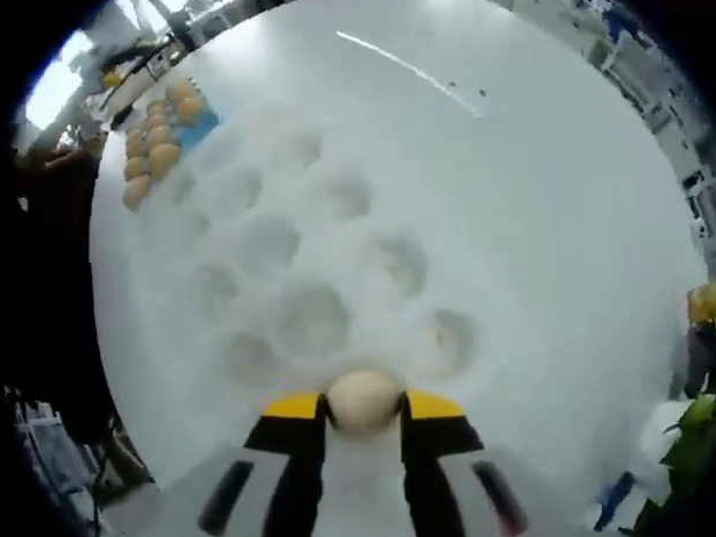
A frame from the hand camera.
Estimate the distance from the camera to the egg at (363, 400).
(a) 0.8 inches (b) 3.8 inches (c) 1.8 inches (d) 0.4 inches

(b)

Please estimate how far point (286, 267) lies from the egg at (363, 400).
(a) 8.1 inches (b) 3.7 inches

(b)

does the white tray at (302, 272) sit further than 10 inches away from the lens
(a) No (b) Yes

(a)

depth of point (365, 486)
(a) 3.3 inches (b) 11.1 inches (c) 7.4 inches (d) 5.0 inches

(d)

